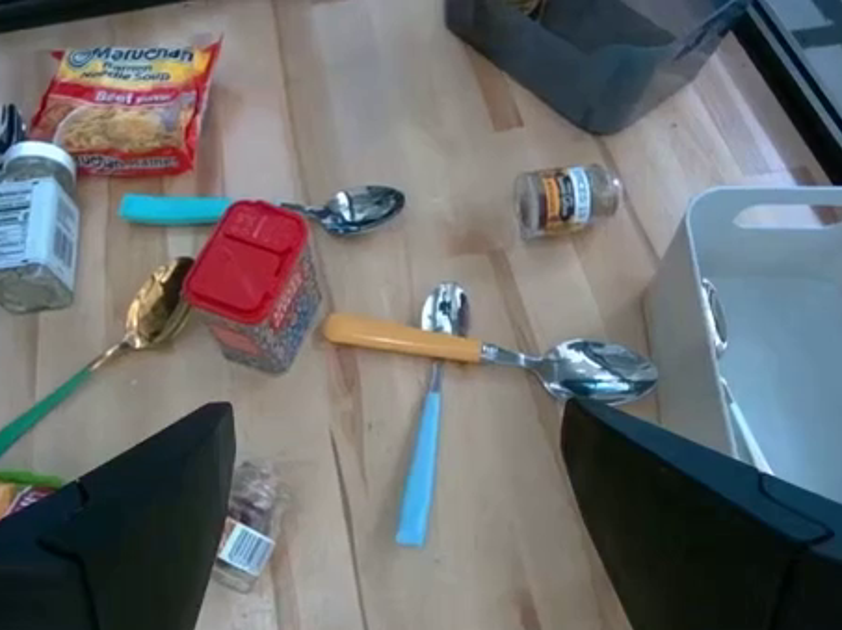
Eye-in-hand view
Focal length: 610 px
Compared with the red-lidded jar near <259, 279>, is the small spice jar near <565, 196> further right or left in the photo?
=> right
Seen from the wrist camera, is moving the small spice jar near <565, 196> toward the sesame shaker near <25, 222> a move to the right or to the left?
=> left
